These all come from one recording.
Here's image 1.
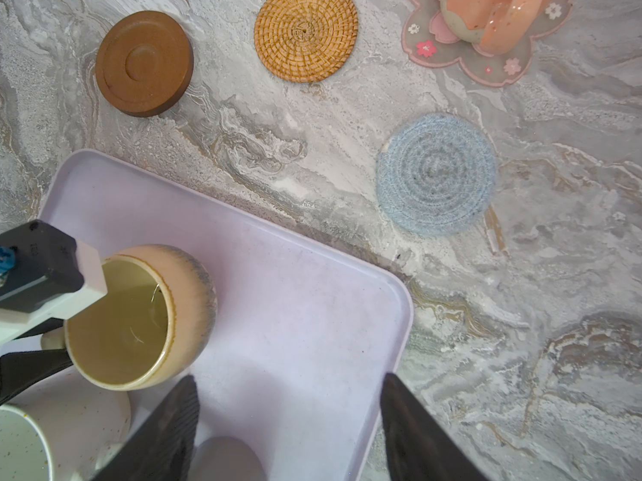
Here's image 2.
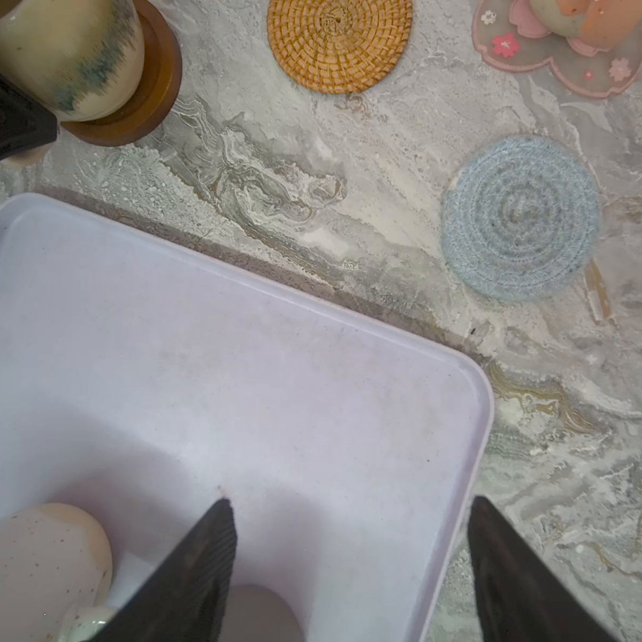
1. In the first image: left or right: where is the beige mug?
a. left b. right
b
